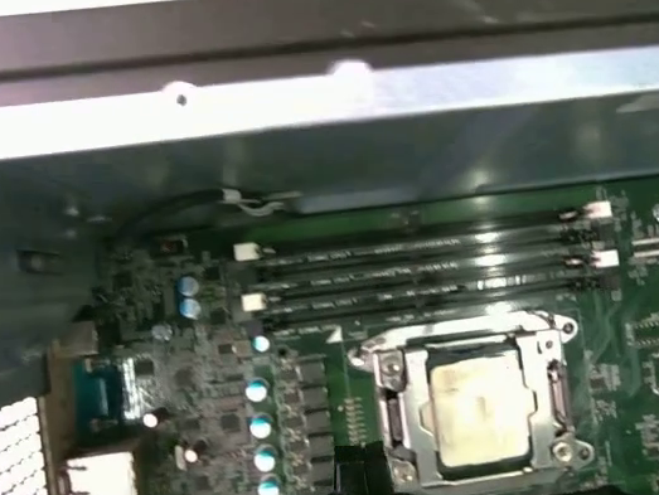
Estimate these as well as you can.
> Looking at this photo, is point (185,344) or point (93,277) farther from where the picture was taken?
Point (185,344).
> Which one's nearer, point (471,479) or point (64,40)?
Point (64,40).
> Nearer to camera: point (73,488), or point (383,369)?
Point (73,488).
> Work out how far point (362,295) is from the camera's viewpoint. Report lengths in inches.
8.5 inches.
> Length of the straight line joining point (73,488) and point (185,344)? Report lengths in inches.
2.6 inches.
